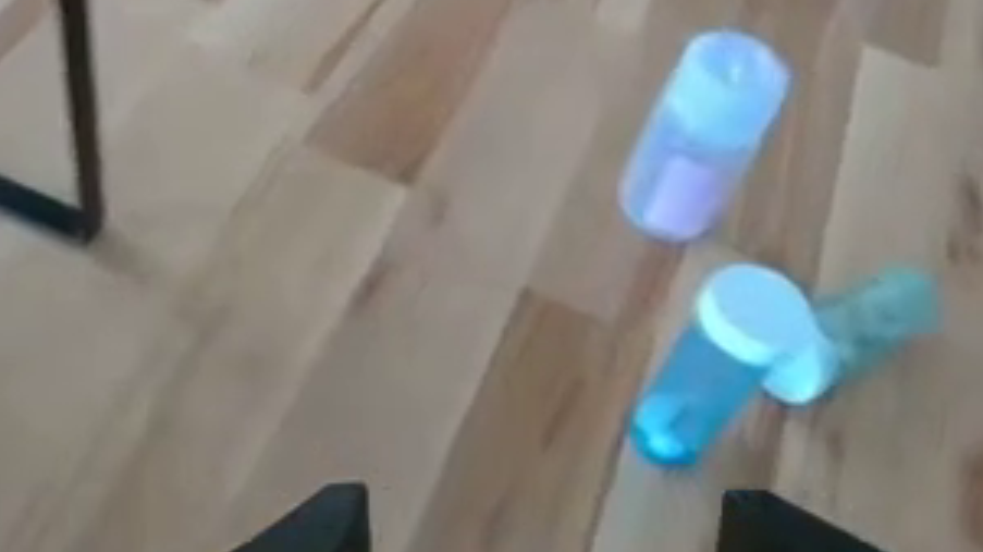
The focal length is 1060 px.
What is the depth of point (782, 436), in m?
0.315
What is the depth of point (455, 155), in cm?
35.1
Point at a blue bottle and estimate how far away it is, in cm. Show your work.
Pixel: (756, 324)
Edge pixels: (680, 333), (749, 398)
Size in pixels = sqrt((749 - 680)^2 + (398 - 333)^2) = 95 px
Real size: about 2.3 cm
Depth = focal length * real size / size in pixels = 1060 * 2.3 / 95 = 25.7 cm
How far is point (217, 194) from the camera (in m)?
0.323
